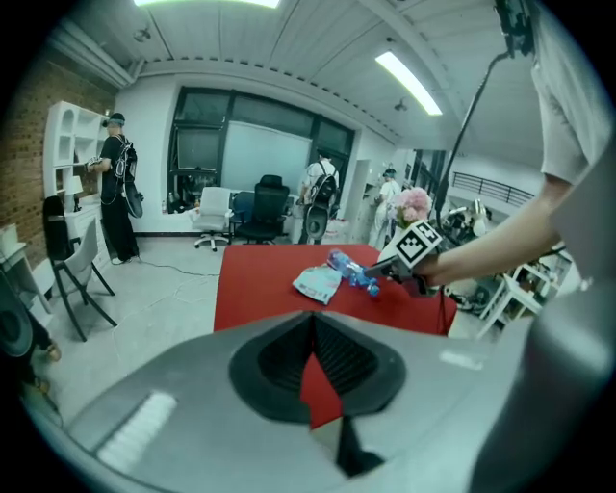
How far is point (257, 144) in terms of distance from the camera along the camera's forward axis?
2.307 meters

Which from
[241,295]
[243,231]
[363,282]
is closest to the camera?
[241,295]

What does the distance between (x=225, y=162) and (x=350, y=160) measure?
8.848 feet

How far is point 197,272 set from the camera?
1.389m

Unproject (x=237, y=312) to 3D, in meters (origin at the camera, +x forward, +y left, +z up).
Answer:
(0.284, 0.160, -0.159)

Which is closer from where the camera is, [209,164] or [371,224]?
[209,164]

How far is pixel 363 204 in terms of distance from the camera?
2.967 metres

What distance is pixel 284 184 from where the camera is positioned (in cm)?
281.3

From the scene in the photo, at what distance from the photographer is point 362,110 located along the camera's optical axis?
2.387 meters

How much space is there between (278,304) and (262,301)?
0.041 metres

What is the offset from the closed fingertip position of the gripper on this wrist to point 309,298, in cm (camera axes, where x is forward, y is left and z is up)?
(26.7, 0.9, -10.1)

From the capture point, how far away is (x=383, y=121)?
8.451ft

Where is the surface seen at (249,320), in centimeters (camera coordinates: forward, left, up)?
(27.5, 12.8, -16.9)

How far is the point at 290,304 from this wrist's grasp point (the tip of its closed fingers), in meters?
0.261

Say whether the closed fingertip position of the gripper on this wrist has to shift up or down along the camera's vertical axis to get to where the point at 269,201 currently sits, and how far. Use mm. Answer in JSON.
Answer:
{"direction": "up", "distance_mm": 607}

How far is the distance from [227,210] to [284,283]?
2.123 meters

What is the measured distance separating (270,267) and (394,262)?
0.371 meters

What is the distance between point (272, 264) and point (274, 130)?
288.2cm

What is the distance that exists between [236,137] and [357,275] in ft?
9.599

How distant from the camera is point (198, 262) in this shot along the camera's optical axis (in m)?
1.560

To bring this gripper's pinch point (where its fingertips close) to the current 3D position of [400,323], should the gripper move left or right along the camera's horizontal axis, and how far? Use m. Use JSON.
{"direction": "right", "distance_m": 0.241}

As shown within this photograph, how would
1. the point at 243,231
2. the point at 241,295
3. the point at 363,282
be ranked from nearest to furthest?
the point at 241,295 → the point at 363,282 → the point at 243,231

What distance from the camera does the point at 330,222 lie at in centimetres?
290.2

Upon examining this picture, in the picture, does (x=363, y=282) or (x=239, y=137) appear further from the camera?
(x=239, y=137)

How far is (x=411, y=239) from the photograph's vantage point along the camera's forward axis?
26.2 centimetres

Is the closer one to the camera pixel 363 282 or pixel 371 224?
pixel 363 282

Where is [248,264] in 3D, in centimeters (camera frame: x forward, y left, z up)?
(46.8, 20.6, -7.9)
